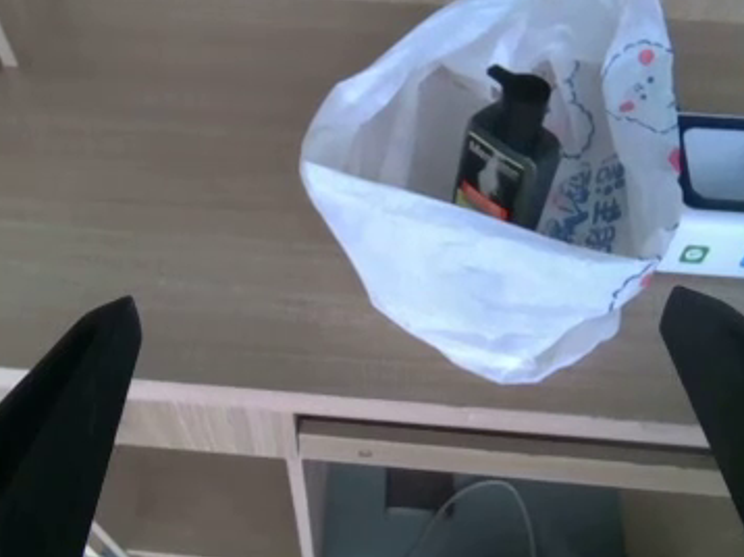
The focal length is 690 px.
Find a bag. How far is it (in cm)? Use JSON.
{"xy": [508, 292], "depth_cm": 42.3}
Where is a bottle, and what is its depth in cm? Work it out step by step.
Pixel: (512, 148)
Endpoints: (469, 131), (557, 160)
Apparent span = sqrt((557 - 469)^2 + (160 - 131)^2) = 93 px
True span: about 6.3 cm
Depth = focal length * true span / apparent span = 690 * 6.3 / 93 = 46.7 cm
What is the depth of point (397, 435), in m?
0.554
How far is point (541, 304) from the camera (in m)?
0.428
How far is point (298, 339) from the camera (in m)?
0.486
